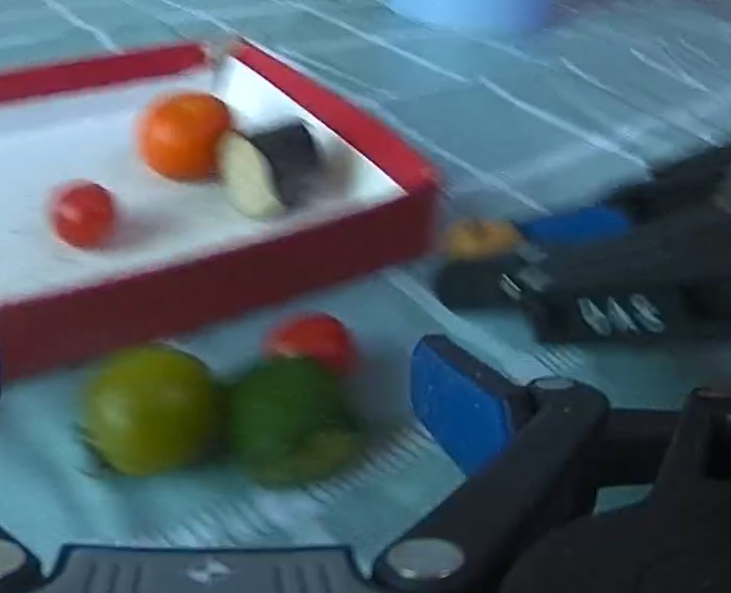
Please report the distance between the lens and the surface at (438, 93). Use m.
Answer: I'd say 0.438 m.
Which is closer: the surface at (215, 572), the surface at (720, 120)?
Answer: The surface at (215, 572) is closest.
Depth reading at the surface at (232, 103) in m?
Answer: Approximately 0.393 m.
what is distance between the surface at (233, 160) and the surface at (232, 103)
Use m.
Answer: My estimate is 0.113 m.
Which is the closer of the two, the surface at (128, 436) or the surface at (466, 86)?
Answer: the surface at (128, 436)
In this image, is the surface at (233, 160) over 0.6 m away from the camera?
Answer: No.
